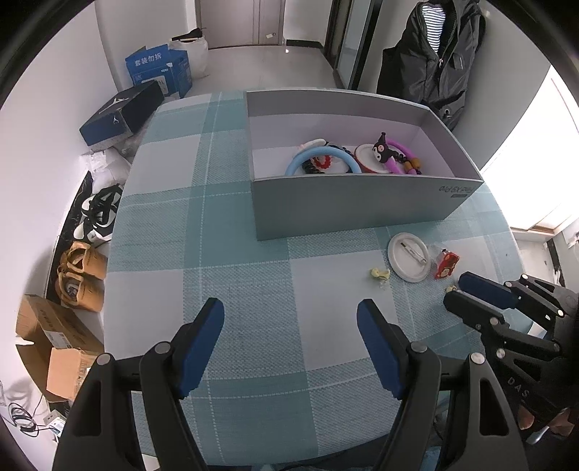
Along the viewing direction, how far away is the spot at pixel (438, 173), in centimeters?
It's 17.7 centimeters away.

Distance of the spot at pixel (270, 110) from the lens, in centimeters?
Maybe 15.6 centimeters.

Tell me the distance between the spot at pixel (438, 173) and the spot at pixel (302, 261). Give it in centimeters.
That's roughly 16.3 centimeters.

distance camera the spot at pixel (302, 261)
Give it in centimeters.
Around 15.3 centimeters.

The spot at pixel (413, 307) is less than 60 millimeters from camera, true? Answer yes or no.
No

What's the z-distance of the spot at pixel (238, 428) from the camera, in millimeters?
It's about 102 millimeters away.

